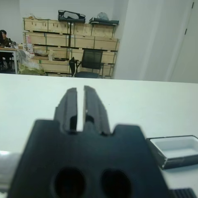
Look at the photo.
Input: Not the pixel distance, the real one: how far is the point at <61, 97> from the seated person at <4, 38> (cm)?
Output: 389.1 cm or so.
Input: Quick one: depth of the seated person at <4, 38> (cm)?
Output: Approximately 296.4 cm.
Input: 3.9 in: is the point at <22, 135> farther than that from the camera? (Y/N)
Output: Y
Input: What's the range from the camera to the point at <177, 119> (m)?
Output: 0.377 m from the camera.
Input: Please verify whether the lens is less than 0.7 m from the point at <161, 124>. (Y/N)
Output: Y
